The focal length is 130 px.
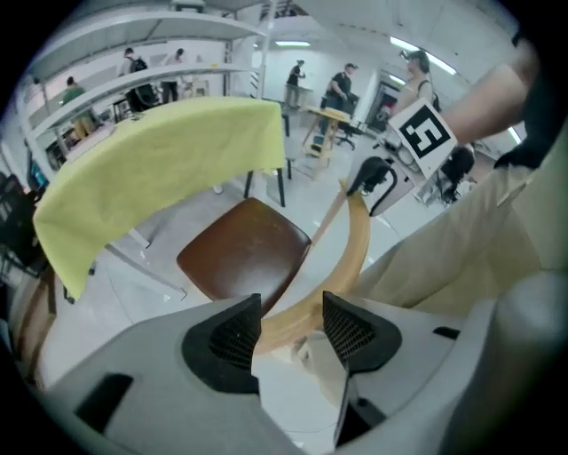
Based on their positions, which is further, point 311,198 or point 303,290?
point 311,198

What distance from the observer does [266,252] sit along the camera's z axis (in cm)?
43.0

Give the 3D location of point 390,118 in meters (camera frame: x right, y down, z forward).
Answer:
(0.140, -0.150, 0.127)

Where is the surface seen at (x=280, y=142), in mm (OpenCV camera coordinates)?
(-38, -404, 579)

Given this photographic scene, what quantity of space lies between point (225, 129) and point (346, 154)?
265.1 centimetres

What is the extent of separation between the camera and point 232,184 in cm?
120.5

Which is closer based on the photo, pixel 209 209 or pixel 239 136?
pixel 239 136

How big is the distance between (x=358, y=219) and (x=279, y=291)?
0.970 feet

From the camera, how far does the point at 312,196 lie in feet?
4.466

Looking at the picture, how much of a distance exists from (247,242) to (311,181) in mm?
1294

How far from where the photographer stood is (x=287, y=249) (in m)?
0.454

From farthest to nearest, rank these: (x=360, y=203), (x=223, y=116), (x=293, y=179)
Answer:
(x=293, y=179) > (x=223, y=116) > (x=360, y=203)

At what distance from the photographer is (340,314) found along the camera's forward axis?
7.1 cm

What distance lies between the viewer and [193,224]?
894 mm

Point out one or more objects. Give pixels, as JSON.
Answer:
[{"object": "curved wooden back rail", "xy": [351, 259]}]

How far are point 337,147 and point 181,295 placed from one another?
10.640 feet

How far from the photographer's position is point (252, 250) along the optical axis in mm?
424

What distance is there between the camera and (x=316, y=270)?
0.915 meters
